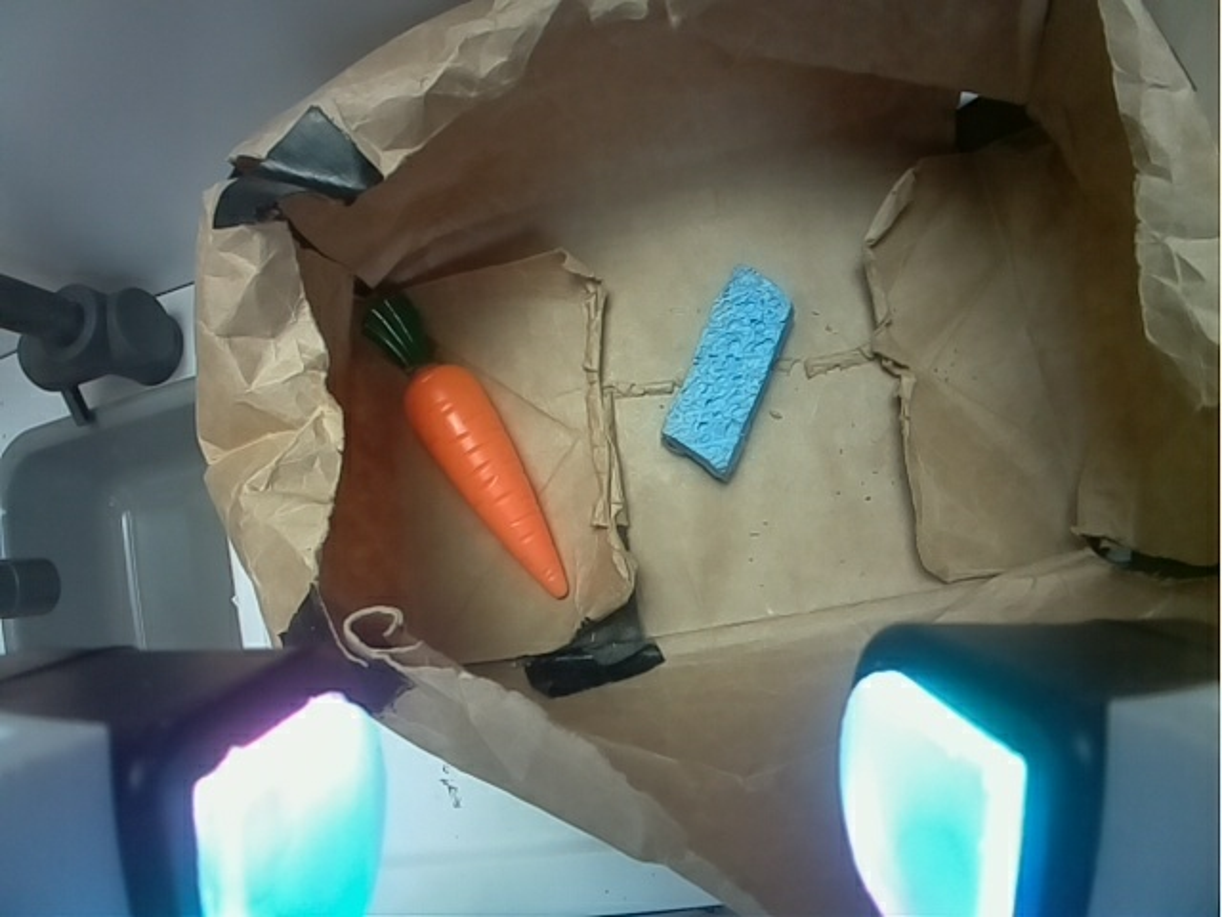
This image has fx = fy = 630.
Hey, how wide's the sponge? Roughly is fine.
25 millimetres
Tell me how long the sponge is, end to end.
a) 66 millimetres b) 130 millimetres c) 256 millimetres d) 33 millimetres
a
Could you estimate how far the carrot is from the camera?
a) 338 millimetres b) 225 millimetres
b
